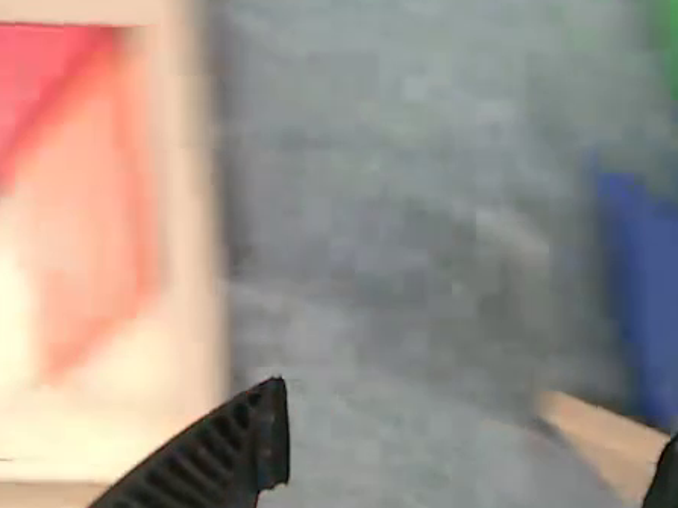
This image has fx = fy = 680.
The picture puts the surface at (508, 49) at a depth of 142 mm.
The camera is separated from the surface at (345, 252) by 150 mm.
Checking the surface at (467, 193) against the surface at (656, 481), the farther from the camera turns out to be the surface at (467, 193).
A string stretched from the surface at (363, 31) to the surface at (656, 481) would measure 98 mm.
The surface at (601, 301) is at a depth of 154 mm.
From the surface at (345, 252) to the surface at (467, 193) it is 29 mm.
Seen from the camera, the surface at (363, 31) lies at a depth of 140 mm.
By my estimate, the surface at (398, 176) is 147 mm from the camera.
